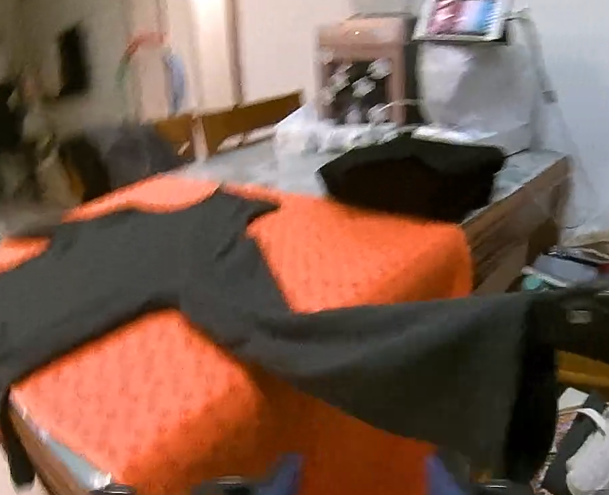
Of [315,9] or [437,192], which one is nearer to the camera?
[437,192]

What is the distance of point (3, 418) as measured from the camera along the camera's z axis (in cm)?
44.1

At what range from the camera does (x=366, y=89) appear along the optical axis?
4.262 feet

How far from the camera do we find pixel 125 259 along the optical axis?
2.359 feet

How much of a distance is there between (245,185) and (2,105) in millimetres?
5041

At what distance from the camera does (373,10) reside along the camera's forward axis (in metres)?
1.285

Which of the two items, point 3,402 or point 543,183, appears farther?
point 543,183

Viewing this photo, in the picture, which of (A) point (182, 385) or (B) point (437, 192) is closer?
(A) point (182, 385)

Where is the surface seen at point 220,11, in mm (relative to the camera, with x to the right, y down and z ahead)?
(-615, -1673, 3247)

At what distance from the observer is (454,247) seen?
70.3 cm

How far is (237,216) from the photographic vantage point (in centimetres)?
83.0

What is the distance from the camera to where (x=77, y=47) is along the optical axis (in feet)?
13.371

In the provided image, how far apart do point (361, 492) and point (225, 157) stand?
0.968 meters

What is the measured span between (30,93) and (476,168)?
5158 millimetres

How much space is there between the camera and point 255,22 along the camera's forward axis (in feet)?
5.722

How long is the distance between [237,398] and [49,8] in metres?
5.292

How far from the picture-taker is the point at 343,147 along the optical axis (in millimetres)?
1236

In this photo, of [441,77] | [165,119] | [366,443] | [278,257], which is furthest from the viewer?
[165,119]

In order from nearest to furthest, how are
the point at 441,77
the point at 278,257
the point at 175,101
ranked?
the point at 278,257, the point at 441,77, the point at 175,101

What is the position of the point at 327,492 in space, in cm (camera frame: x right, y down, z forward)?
(2.1, 26.2, 49.6)

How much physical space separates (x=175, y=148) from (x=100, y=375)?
3.583 ft

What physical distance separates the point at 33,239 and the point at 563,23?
132.6cm

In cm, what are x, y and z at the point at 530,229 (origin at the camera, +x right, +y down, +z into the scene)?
(48.4, -5.3, 101.5)
